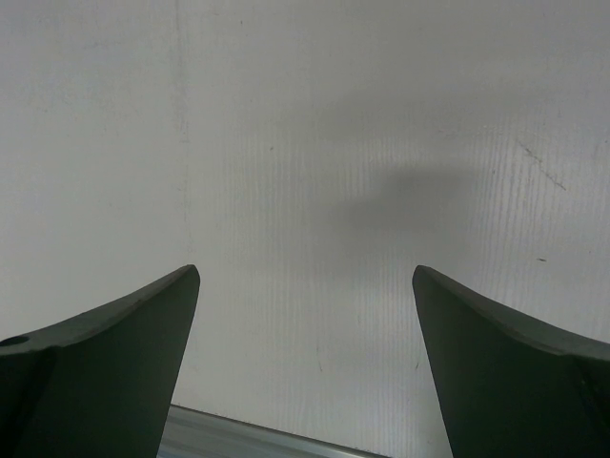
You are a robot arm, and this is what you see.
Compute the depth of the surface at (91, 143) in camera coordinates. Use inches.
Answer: Its depth is about 14.5 inches.
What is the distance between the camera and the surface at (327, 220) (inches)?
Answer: Depth: 11.7 inches.
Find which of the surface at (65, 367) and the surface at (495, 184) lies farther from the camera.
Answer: It's the surface at (495, 184).
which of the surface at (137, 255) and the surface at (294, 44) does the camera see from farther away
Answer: The surface at (137, 255) is deeper.
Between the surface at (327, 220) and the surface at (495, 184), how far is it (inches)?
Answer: Somewhere around 4.8 inches.
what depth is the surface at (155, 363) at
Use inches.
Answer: I'd estimate 4.3 inches.
